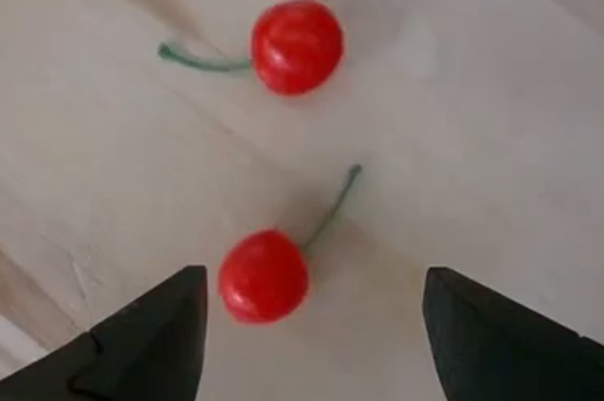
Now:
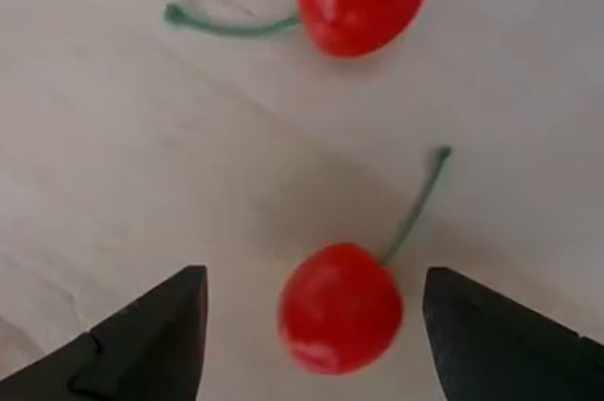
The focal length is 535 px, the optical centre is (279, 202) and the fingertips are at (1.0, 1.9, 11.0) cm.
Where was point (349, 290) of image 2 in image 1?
[271, 263]
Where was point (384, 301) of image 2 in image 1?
[297, 272]
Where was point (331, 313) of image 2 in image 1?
[256, 279]
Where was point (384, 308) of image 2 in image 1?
[297, 277]
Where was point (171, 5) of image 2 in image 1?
[162, 44]
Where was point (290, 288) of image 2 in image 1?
[227, 259]
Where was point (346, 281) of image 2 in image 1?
[269, 257]
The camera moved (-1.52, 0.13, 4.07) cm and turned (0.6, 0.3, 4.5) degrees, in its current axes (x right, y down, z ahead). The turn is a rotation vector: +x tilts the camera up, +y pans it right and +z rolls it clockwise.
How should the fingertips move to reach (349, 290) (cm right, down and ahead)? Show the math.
Same point in image 1: (271, 263)
Lens distortion: small
Without the rotation = (271, 263) rotated by (-0.6, -0.3, -4.5) degrees = (273, 269)
Parallax in x = 273 - 349 = -76 px
Pixels from centre = 273 - 279 = -6 px
Depth = (focal length × move right - pixels from centre × move ahead) / parallax = (535 × (-1.52) - (-6) × 4.07) / (-76) = (-813.2 - (-24.42)) / (-76) = -788.78 / (-76) = 10.4 cm
Right of the camera = (x - centre x) × depth / focal length = (349 - 279) × 10.4 / 535 = 1.4 cm
Down from the camera = (y - centre y) × depth / focal length = (290 - 202) × 10.4 / 535 = 1.7 cm
From the fingertips = (right, down, depth) - fingertips = (1.4, 1.7, 10.4) - (1.0, 1.9, 11.0) = (0.4, -0.2, -0.6) cm
Is that point where the fingertips would close? yes
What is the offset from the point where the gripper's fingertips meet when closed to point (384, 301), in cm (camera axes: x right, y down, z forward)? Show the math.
Same point in image 1: (297, 272)
Lens distortion: small
Without the rotation = (297, 272) rotated by (-0.6, -0.3, -4.5) degrees = (300, 276)
Parallax in x = 300 - 384 = -84 px
Pixels from centre = 300 - 279 = 21 px
Depth = (focal length × move right - pixels from centre × move ahead) / parallax = (535 × (-1.52) - 21 × 4.07) / (-84) = (-813.2 - 85.47) / (-84) = -898.67 / (-84) = 10.7 cm
Right of the camera = (x - centre x) × depth / focal length = (384 - 279) × 10.7 / 535 = 2.1 cm
Down from the camera = (y - centre y) × depth / focal length = (301 - 202) × 10.7 / 535 = 2.0 cm
From the fingertips = (right, down, depth) - fingertips = (2.1, 2.0, 10.7) - (1.0, 1.9, 11.0) = (1.1, 0.1, -0.3) cm
Is that point where the fingertips would close? yes
